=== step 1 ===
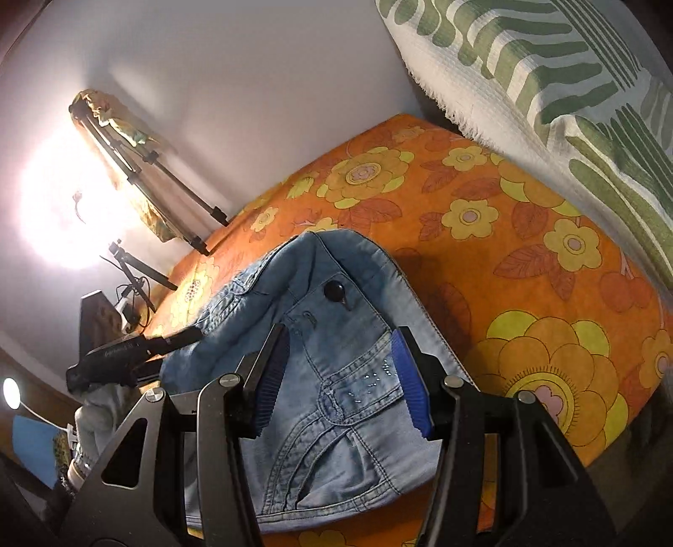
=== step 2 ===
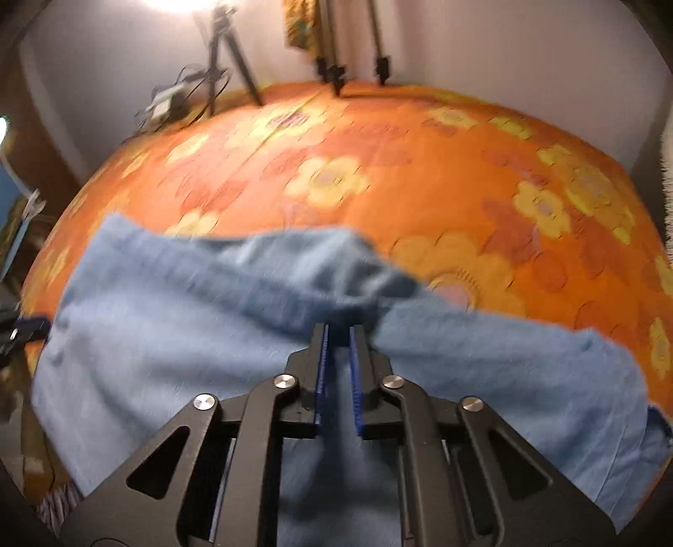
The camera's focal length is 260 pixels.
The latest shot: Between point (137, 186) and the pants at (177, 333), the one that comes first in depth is the pants at (177, 333).
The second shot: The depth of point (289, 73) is 37.9 centimeters.
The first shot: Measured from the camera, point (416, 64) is 35.8 centimeters away.
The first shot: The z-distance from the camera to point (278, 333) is 10.5 centimeters.
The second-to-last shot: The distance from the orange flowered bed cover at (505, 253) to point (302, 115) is 46.3 centimeters.
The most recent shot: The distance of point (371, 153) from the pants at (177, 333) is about 21.6 centimeters.
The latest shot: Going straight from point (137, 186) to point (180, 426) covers 36.5 centimeters.
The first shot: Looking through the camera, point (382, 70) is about 42.8 centimeters away.
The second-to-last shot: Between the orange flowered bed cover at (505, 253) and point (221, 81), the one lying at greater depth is point (221, 81).
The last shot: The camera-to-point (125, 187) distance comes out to 28.9 centimeters.
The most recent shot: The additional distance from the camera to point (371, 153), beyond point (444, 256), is 6.9 centimeters.
